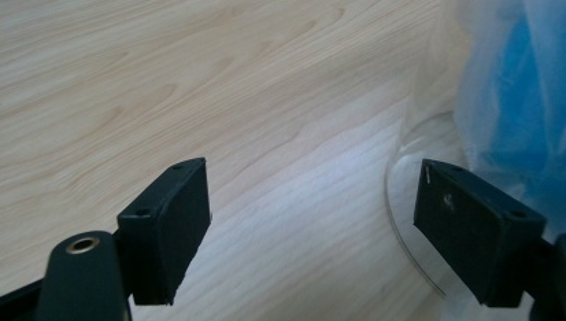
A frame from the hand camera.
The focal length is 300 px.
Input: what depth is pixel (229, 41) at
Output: 253 mm
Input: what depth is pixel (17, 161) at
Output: 191 mm
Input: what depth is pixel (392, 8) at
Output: 271 mm
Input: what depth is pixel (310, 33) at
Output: 255 mm
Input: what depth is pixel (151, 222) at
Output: 67 mm
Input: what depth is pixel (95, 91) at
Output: 225 mm
